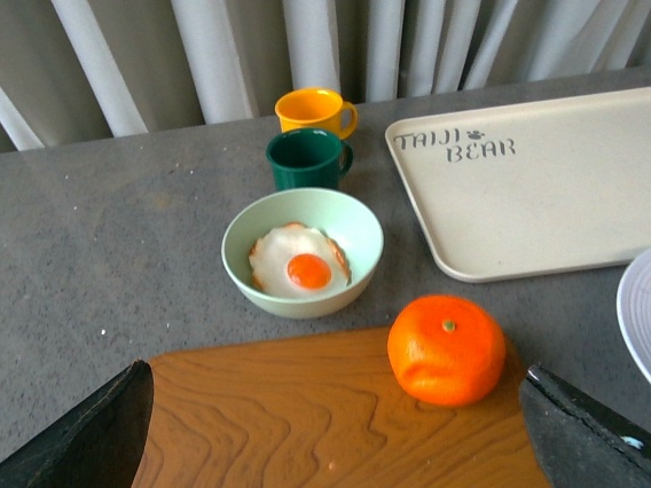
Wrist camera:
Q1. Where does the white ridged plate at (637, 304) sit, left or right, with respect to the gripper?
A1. right

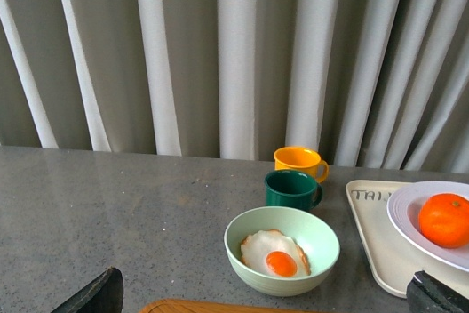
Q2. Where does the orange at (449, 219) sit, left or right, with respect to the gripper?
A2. right

